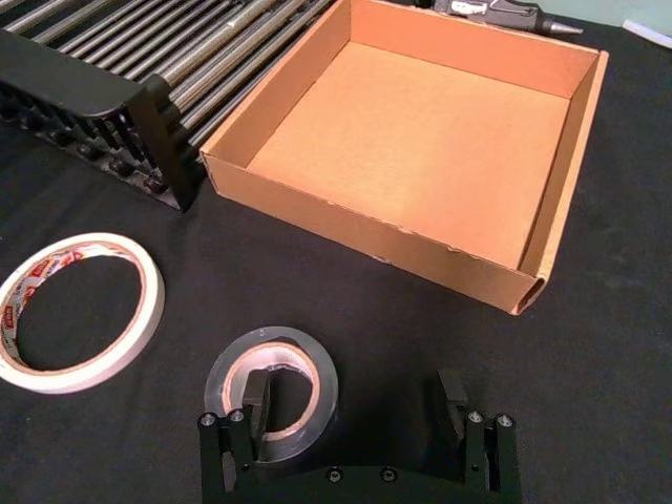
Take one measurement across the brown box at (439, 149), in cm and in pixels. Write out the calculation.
Physical span ≈ 19.9 cm
Edge pixels: (248, 97), (574, 187)
Apparent span = √((574 - 248)² + (187 - 97)²) = 338 px
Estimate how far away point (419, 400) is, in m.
0.200
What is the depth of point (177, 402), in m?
0.203
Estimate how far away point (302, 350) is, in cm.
20.1
